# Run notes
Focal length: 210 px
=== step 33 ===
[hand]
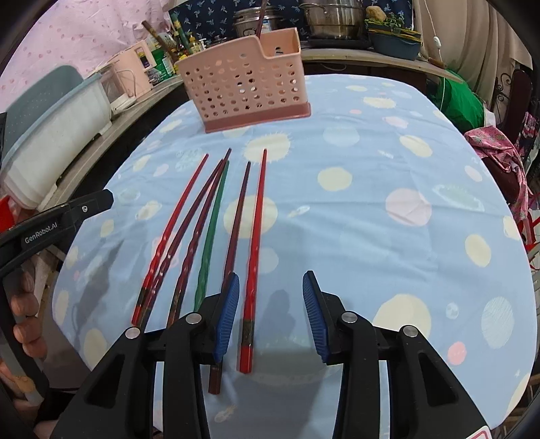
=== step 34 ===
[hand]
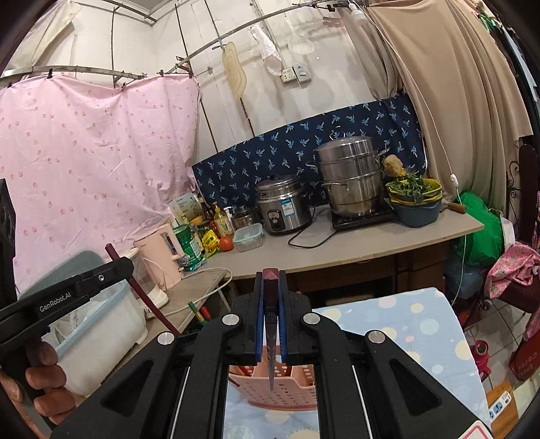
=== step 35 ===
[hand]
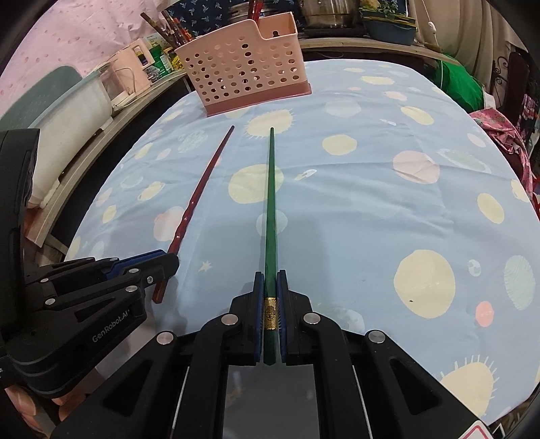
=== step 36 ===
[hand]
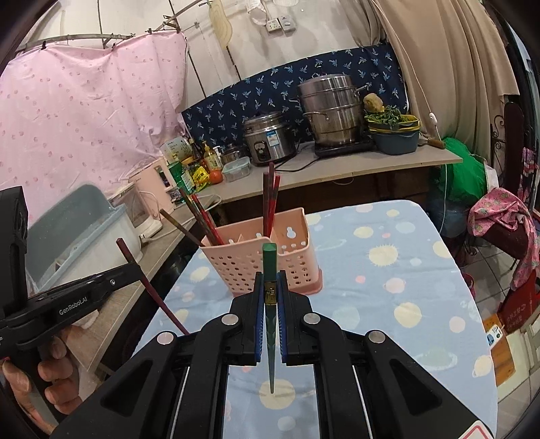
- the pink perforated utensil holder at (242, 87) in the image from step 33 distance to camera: 26 cm
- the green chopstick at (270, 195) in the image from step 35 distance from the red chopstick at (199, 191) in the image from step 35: 8 cm
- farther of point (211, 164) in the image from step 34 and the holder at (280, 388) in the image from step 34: point (211, 164) in the image from step 34
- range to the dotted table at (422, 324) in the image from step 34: 34 cm
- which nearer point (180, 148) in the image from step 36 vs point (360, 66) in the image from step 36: point (360, 66) in the image from step 36
